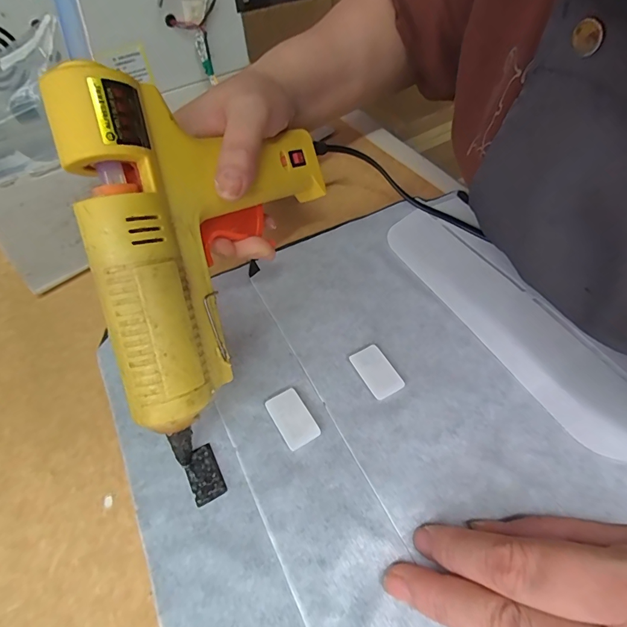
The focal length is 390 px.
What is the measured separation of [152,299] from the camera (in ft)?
0.564

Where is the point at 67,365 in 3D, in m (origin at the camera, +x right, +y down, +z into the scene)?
(-0.159, 0.033, 0.249)

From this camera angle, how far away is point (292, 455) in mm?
205

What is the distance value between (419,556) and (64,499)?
179 millimetres

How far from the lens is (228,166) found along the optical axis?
0.200 m

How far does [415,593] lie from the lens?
156 mm

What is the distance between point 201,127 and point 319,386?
16.1 centimetres

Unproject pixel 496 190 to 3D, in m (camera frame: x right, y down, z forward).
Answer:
(0.118, -0.079, 0.248)

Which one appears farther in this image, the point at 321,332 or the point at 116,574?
the point at 321,332

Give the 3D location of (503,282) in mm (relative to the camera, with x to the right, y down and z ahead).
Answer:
(131, -21, 265)

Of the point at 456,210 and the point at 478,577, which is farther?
the point at 456,210

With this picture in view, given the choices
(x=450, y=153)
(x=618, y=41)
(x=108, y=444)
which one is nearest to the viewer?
(x=618, y=41)

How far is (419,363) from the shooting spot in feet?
0.755

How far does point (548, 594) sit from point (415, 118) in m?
0.644

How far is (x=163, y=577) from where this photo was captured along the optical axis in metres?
0.175

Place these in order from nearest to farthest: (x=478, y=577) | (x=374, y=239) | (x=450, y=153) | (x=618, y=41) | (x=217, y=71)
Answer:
(x=478, y=577)
(x=618, y=41)
(x=374, y=239)
(x=217, y=71)
(x=450, y=153)

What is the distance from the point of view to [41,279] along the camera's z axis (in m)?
0.282

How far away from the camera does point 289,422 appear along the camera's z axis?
212 millimetres

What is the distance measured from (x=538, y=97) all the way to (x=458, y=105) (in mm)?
65

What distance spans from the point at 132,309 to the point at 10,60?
386 mm

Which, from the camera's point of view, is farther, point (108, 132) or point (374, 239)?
point (374, 239)

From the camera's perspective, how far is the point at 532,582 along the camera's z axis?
13.0 centimetres

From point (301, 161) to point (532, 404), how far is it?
20.4 centimetres
